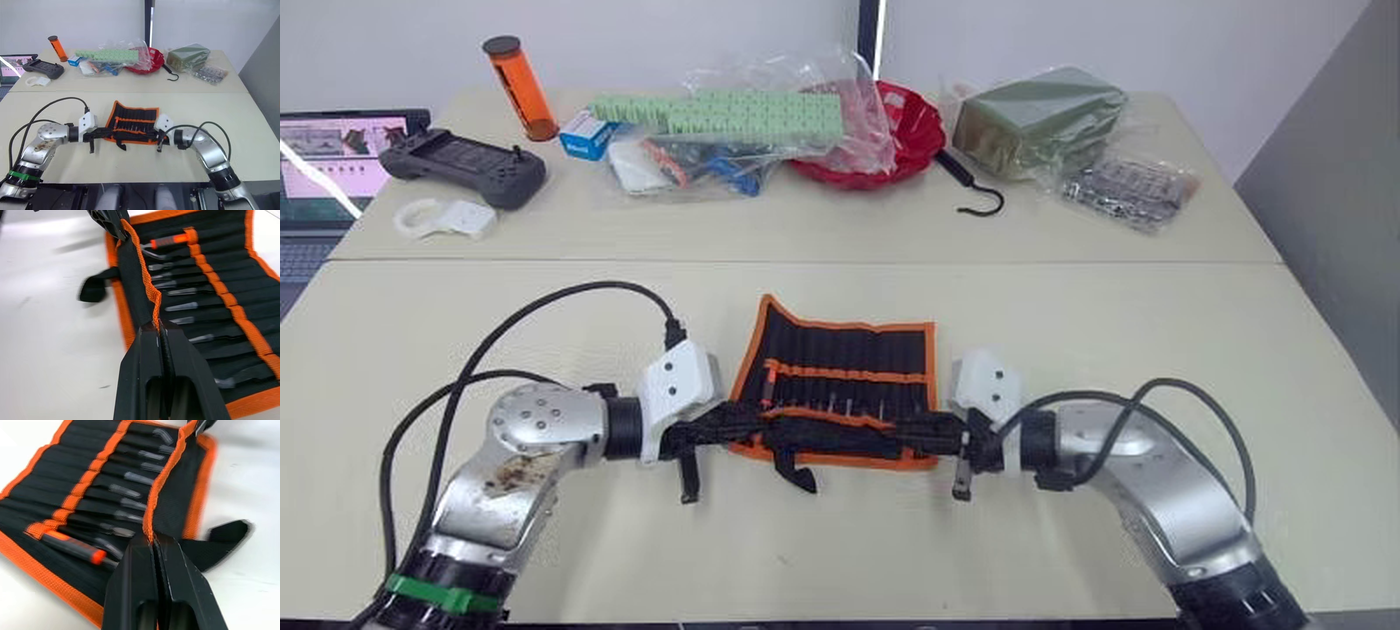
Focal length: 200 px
Is distance camera to the tweezers @ [132, 479] smaller than 400 mm? (Y/N) Y
Compute the depth of pixel [210, 425] in camera coordinates. Tell me briefly. Somewhere near 175 mm.
What depth does the camera see pixel [199, 552] at? Tell me briefly. It's about 122 mm away.
How far is pixel [227, 486] from where the picture was taken? Tell me briefly. That's 155 mm.
How far does the camera sit from pixel [235, 483]? Tell me briefly. Pixel [235, 483] sits about 156 mm away.
Less than 80 mm between the lens and pixel [247, 469]? (Y/N) N
I want to know how far pixel [197, 479] is from the camera. Tell me briefly. Roughly 161 mm from the viewpoint.
